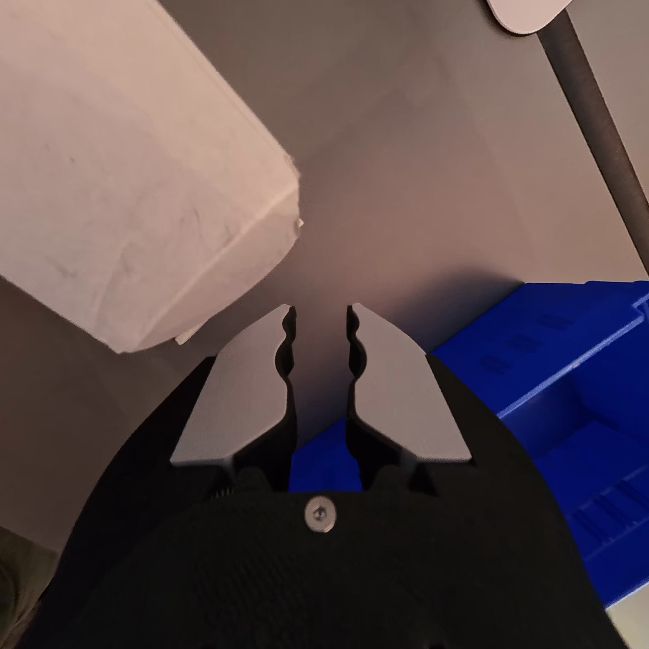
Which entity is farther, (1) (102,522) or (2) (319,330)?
(2) (319,330)

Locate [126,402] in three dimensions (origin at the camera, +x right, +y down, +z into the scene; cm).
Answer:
(-16.3, 6.4, 22.4)

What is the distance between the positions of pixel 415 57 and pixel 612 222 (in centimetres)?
21.4

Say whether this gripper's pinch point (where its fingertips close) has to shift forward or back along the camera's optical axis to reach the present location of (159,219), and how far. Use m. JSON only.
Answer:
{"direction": "back", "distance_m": 0.090}

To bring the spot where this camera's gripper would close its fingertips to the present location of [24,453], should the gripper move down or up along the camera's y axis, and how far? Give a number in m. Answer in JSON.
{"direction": "down", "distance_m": 0.113}

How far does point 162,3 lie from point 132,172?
203 mm

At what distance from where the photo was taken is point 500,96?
0.197 meters

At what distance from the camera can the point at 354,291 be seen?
0.731 feet

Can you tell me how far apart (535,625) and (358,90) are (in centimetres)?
25.0

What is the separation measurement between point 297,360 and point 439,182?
18.0 centimetres

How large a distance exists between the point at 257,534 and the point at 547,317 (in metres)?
0.216

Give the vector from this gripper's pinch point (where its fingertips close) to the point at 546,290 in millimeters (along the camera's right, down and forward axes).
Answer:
(173, -20, 66)

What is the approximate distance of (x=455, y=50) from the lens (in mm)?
186

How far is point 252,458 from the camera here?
66 millimetres

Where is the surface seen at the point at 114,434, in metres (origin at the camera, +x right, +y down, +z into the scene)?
(-0.177, 0.093, 0.229)

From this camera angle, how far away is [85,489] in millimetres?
239

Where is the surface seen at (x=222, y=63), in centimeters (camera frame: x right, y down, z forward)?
(-6.4, -16.5, 17.2)

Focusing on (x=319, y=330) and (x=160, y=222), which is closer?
(x=160, y=222)

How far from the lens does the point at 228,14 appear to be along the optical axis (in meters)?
0.166

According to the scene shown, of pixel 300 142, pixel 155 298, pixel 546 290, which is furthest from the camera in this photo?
pixel 546 290

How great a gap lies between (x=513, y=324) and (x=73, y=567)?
244mm

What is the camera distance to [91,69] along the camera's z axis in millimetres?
48

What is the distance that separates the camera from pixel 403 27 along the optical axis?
0.179 meters

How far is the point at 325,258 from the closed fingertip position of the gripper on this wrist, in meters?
0.081

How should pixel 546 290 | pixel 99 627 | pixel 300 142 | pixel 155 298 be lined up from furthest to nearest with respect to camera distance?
1. pixel 546 290
2. pixel 300 142
3. pixel 155 298
4. pixel 99 627

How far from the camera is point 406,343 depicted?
101 millimetres

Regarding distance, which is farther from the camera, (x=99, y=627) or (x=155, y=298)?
(x=155, y=298)
